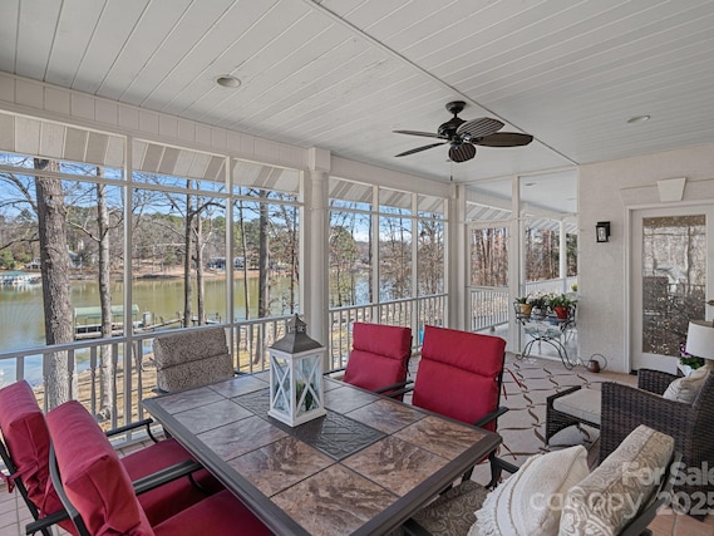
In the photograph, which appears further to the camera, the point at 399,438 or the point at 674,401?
the point at 674,401

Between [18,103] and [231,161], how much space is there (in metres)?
1.70

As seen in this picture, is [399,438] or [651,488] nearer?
[651,488]

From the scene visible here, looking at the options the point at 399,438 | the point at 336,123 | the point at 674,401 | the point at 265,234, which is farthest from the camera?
the point at 265,234

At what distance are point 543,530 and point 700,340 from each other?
2.66m

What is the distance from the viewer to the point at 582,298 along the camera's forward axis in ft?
17.9

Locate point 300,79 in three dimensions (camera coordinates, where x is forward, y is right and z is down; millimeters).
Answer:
(2772, -422, -1397)

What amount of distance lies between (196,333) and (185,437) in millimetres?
1270

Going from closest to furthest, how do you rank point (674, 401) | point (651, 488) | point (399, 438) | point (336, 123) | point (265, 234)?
point (651, 488) < point (399, 438) < point (674, 401) < point (336, 123) < point (265, 234)

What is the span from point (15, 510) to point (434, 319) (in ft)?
18.3

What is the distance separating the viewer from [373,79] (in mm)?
2775

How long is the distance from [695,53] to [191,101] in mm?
3642

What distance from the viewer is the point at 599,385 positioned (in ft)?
15.0

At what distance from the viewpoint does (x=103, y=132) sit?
10.2 ft

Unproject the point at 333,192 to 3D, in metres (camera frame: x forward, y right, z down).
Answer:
(5.04, -0.33, -1.01)

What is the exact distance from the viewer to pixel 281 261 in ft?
15.2

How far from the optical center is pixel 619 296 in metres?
5.14

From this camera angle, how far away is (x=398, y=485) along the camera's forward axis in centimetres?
134

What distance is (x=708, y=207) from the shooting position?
4.56m

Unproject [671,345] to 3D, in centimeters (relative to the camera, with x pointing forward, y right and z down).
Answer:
(489, 404, 100)

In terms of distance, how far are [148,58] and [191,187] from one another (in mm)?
1414

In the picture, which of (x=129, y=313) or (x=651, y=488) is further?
(x=129, y=313)

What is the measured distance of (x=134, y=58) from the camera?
2439 millimetres
